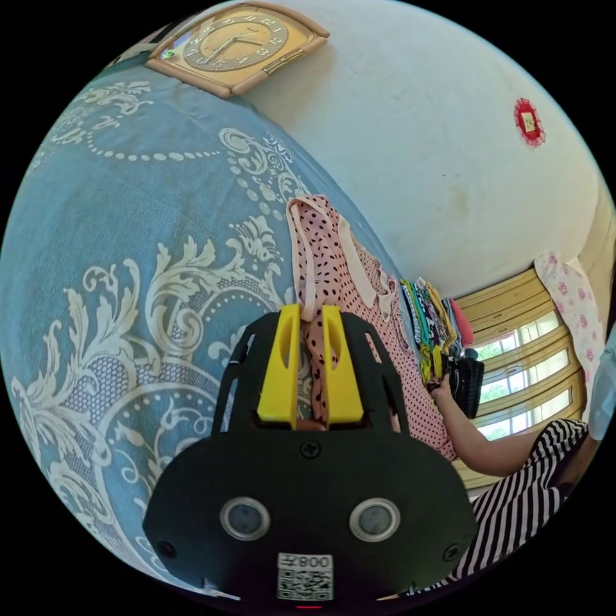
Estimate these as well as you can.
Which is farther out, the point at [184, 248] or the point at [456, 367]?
point at [456, 367]
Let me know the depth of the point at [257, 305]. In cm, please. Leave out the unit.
15.6
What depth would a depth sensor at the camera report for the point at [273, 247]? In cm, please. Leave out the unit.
19.5
